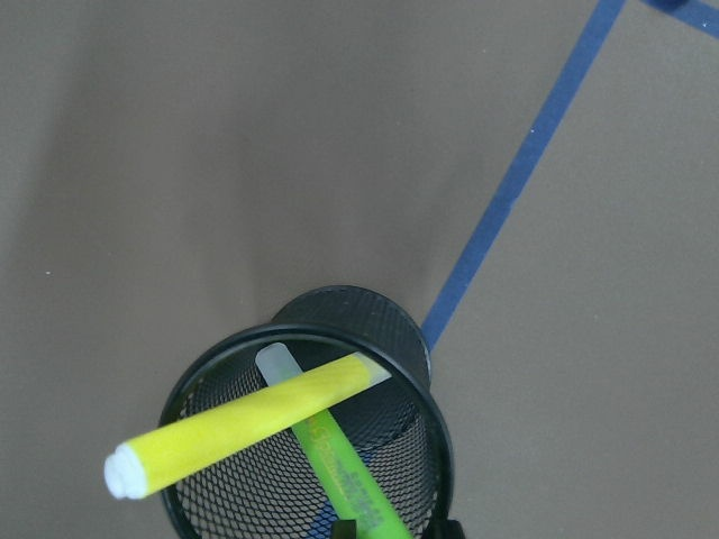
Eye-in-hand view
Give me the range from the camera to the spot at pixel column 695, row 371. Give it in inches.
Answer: About 9.1 in
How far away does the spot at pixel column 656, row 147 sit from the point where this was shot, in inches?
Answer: About 8.7 in
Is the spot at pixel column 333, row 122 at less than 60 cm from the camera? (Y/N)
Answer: Y
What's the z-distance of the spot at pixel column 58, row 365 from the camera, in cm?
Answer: About 26.4 cm
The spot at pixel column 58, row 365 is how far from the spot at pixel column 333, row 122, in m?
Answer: About 0.183 m
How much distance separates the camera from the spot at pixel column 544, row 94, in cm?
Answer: About 22.4 cm
